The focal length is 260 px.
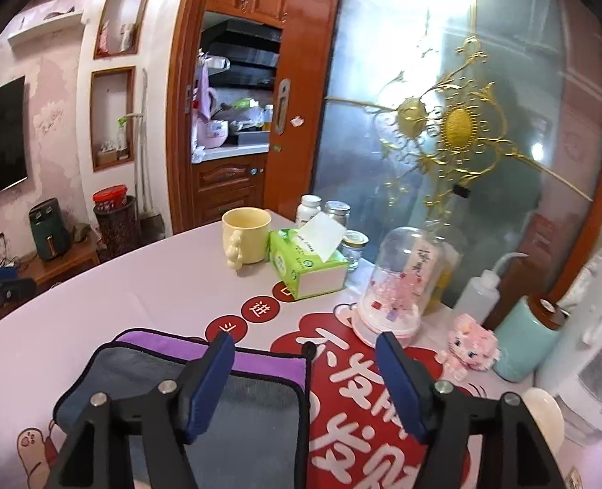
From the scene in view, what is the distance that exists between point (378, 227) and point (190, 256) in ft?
1.34

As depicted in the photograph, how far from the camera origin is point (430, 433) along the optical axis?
0.177ft

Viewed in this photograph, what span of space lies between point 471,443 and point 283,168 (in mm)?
731

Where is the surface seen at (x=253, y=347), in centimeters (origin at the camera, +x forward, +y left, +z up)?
(32.8, 6.6, -14.0)

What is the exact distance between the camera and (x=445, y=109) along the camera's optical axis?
38.0 centimetres

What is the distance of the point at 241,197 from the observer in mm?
1602

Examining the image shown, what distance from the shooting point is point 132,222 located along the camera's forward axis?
3.978 feet

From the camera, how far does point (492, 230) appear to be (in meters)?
0.38

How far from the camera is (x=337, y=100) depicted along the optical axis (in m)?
0.52

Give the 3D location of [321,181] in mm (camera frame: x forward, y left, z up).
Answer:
(625, -49, 157)

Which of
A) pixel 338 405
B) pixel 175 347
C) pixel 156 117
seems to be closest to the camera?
pixel 338 405

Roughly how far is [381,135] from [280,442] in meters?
0.57

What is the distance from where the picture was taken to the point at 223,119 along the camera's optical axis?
1434 millimetres

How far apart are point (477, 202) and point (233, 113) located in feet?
4.98

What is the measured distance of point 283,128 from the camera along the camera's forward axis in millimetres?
656

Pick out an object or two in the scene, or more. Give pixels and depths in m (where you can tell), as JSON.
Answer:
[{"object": "pink toy", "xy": [471, 348], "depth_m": 0.286}, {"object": "green tissue box", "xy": [308, 264], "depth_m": 0.404}, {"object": "white appliance", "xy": [601, 348]}, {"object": "squeeze bottle", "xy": [476, 289], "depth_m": 0.339}, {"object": "cream mug", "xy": [247, 235], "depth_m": 0.447}, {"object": "teal cup", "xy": [526, 344]}]

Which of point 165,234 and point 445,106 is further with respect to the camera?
point 165,234

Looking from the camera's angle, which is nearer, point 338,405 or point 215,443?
point 215,443
